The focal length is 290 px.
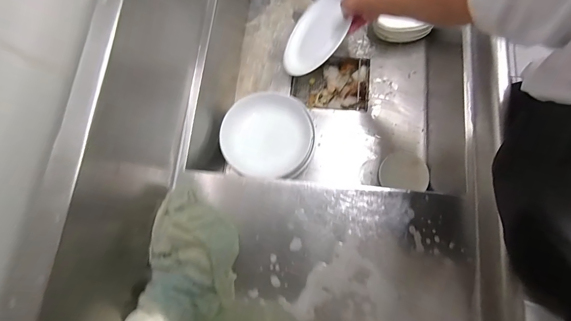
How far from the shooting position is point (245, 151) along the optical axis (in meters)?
0.708

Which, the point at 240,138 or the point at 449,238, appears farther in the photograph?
the point at 240,138

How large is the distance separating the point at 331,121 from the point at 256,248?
39.4 centimetres

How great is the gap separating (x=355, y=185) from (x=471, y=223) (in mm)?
285

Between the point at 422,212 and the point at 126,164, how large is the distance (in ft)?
1.723

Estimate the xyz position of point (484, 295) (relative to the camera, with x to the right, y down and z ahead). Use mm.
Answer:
(310, 209, 447)

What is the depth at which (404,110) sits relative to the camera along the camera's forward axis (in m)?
0.741

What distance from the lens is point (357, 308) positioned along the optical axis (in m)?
0.478

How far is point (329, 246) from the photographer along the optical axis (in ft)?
1.639

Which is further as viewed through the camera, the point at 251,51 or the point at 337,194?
the point at 251,51

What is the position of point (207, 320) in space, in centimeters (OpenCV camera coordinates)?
(-12.4, 25.7, 48.7)

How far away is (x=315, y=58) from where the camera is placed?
694 millimetres

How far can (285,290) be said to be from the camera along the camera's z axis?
49.5cm

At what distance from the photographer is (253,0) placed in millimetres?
870

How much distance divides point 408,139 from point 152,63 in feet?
2.144

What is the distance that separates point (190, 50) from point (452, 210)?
27.12 inches

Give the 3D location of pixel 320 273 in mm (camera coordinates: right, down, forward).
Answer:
(60, 187, 493)

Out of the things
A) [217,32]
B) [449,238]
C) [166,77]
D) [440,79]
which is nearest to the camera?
[449,238]

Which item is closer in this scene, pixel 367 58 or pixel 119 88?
pixel 119 88

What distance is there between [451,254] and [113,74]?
0.768 meters

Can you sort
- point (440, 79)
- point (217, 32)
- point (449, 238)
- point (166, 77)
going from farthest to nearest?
point (217, 32) > point (166, 77) > point (440, 79) > point (449, 238)

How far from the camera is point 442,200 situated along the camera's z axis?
0.493 m

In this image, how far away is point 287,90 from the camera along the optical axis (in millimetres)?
778
